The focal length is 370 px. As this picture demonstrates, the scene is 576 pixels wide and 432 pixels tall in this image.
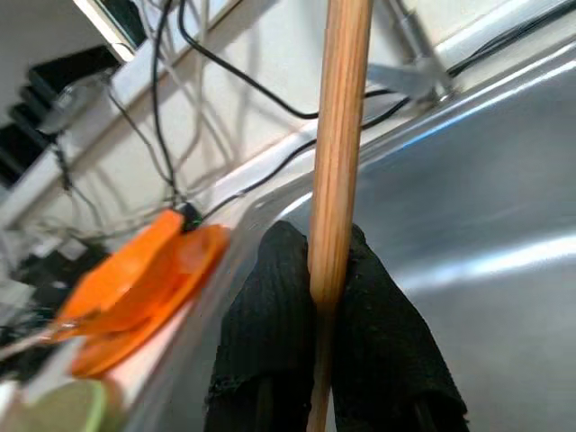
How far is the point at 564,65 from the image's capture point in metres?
0.275

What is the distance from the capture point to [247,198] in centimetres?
50.8

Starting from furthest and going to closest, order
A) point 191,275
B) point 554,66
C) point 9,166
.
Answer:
1. point 9,166
2. point 191,275
3. point 554,66

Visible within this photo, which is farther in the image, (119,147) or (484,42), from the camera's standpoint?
(119,147)

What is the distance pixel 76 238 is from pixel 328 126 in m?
0.766

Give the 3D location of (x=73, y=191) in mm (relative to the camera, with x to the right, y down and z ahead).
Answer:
(-416, -38, 692)

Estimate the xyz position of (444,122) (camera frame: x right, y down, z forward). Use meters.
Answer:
(0.141, -0.080, 0.327)

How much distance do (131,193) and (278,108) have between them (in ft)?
1.094

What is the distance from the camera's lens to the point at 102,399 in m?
0.297

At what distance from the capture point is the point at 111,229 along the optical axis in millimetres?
713

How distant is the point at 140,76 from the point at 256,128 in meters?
0.162

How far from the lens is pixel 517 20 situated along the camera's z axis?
339 mm

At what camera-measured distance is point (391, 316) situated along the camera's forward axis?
6.3 centimetres

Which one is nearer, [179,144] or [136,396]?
[136,396]

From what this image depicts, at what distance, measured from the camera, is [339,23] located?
78 millimetres

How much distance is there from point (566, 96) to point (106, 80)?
513mm

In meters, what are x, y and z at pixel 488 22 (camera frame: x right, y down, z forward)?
(0.196, -0.184, 0.352)

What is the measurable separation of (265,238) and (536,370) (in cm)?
31.9

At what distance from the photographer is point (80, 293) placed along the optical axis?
18.22 inches

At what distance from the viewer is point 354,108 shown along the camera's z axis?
79mm

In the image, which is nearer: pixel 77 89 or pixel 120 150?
pixel 77 89

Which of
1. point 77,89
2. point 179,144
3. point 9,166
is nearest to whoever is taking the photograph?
point 77,89

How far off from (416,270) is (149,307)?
0.298m
